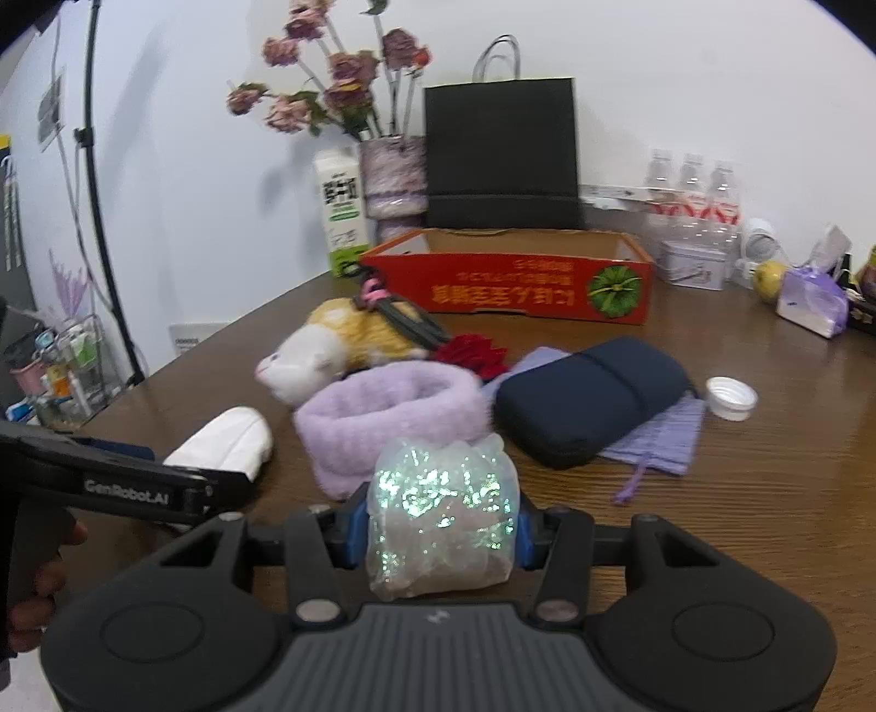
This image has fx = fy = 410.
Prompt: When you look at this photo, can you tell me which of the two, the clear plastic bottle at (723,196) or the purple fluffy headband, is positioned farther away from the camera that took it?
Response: the clear plastic bottle

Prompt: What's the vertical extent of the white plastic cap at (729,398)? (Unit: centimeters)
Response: 1.8 cm

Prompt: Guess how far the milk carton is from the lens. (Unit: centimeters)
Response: 60.6 cm

